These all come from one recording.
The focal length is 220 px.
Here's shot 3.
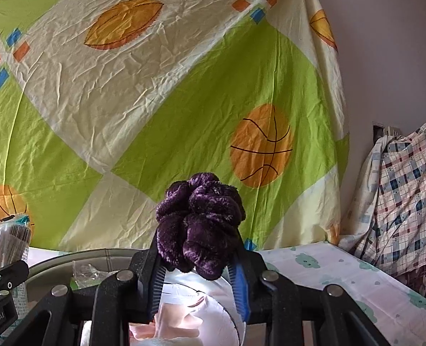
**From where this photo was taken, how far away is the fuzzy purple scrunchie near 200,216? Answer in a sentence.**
In camera coordinates, the fuzzy purple scrunchie near 200,216 has a depth of 11 centimetres.

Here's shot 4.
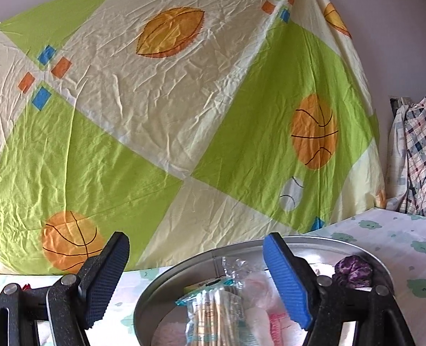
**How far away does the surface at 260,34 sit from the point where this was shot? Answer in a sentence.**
The depth at the surface at 260,34 is 41 centimetres.

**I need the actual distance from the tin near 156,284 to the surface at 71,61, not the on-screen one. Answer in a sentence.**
From the tin near 156,284 to the surface at 71,61 it is 43 centimetres.

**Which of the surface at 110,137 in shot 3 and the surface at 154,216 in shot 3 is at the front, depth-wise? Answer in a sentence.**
Checking the surface at 110,137 in shot 3 against the surface at 154,216 in shot 3, the one with less depth is the surface at 110,137 in shot 3.

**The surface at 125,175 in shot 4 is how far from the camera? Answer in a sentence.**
From the lens, the surface at 125,175 in shot 4 is about 36 centimetres away.

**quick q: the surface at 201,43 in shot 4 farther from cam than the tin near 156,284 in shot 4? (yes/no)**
yes

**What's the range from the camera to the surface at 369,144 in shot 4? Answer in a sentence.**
The depth of the surface at 369,144 in shot 4 is 44 centimetres.

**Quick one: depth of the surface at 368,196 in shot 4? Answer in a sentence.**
The surface at 368,196 in shot 4 appears at a camera distance of 46 centimetres.

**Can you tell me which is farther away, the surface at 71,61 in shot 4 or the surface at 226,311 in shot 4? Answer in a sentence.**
Of the surface at 71,61 in shot 4 and the surface at 226,311 in shot 4, the one sitting further away is the surface at 71,61 in shot 4.

